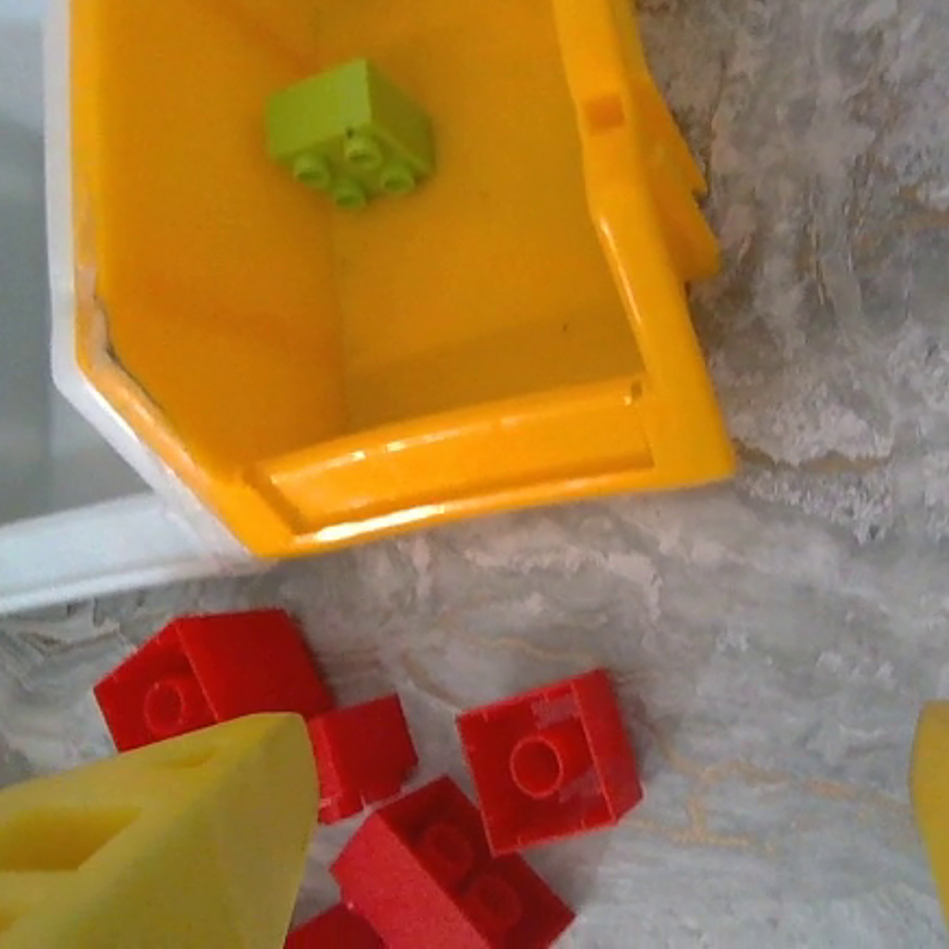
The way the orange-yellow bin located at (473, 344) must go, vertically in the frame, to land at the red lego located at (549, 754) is down.
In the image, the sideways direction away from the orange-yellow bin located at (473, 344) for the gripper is right.
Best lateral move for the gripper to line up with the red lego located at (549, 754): left.
